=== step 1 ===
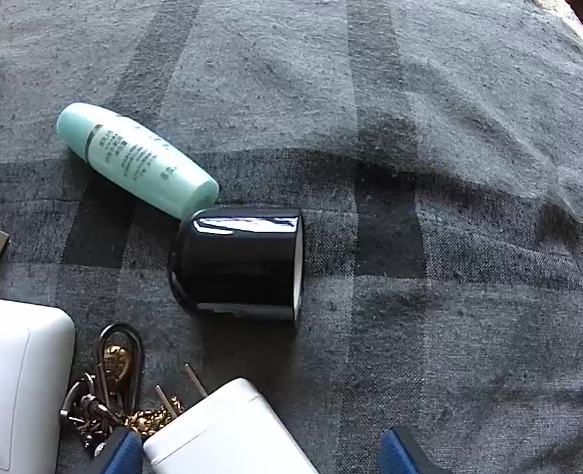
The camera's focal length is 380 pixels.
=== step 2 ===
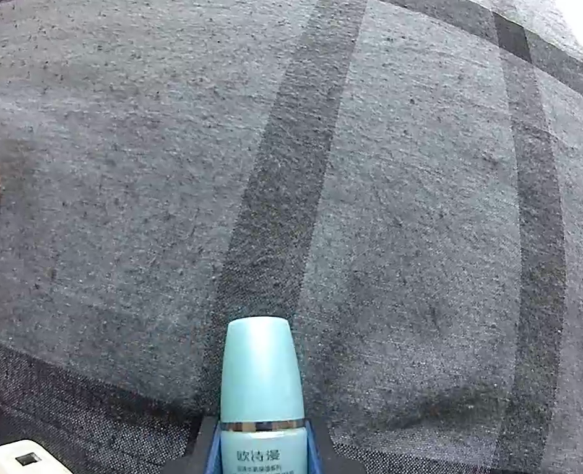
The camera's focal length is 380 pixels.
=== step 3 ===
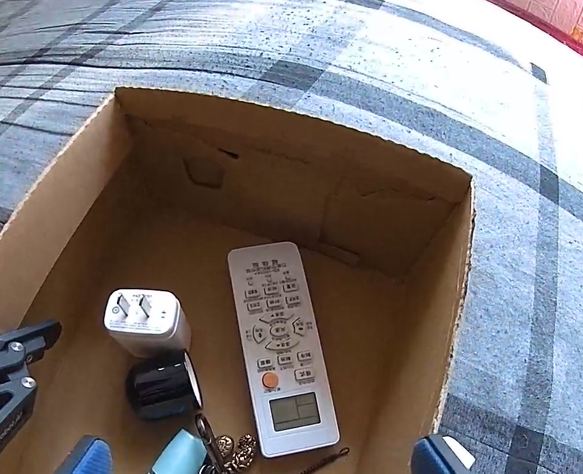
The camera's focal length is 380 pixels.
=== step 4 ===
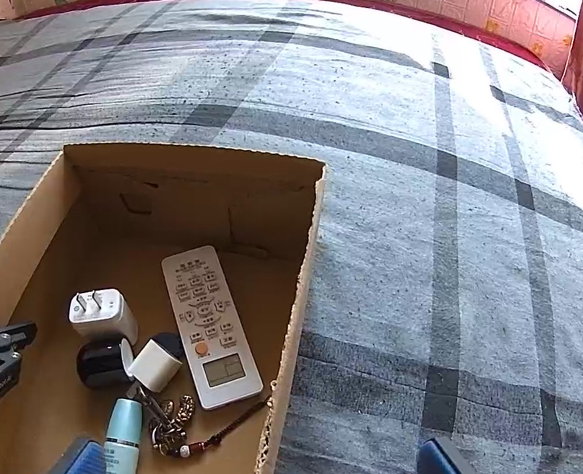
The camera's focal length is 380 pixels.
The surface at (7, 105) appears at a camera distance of 56 cm.
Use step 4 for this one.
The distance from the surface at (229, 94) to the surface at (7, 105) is 46 cm.
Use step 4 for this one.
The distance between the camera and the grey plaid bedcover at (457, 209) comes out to 40 cm.
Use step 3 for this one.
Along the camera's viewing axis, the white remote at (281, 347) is 22 cm out.
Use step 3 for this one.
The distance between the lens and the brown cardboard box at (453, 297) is 15 cm.
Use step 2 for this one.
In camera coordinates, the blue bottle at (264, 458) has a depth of 9 cm.
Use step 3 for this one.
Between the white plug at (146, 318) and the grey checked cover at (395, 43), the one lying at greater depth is the grey checked cover.
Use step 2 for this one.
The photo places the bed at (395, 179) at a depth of 15 cm.
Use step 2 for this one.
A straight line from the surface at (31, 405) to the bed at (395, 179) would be 17 cm long.
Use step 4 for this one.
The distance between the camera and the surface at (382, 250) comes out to 36 cm.
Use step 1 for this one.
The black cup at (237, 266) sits 11 cm from the camera.
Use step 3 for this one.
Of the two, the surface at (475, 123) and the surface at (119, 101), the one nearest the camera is the surface at (119, 101).
